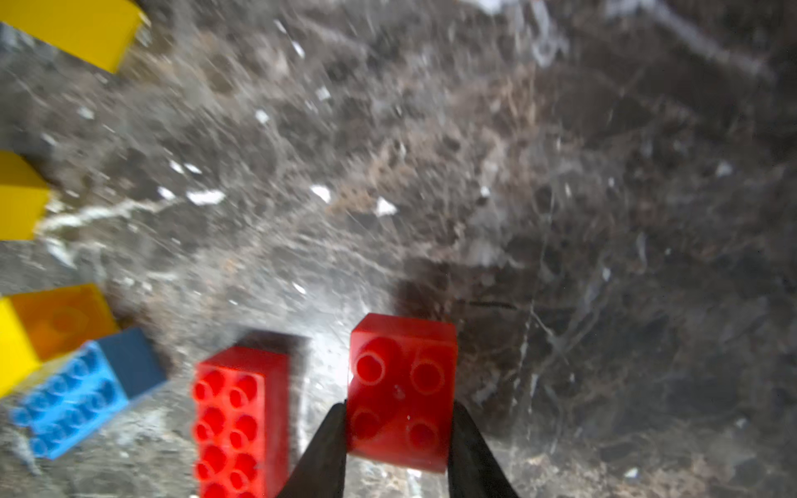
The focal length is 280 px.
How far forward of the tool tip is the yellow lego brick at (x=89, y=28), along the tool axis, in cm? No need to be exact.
8 centimetres

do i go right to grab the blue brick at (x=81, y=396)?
no

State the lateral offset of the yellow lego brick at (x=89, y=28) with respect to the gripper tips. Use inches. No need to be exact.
5 inches to the left

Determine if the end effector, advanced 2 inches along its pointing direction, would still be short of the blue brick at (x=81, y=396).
no

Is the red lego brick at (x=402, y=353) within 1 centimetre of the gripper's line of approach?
no

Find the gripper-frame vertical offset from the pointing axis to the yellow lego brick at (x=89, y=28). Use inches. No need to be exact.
5 inches up

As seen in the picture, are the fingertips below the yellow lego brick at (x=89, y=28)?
yes

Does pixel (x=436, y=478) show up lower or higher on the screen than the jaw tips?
lower

